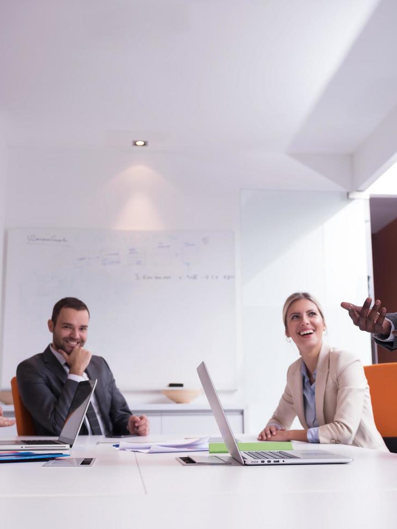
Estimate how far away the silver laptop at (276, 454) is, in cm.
133.1
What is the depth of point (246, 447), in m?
1.597
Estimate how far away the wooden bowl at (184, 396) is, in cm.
472.7
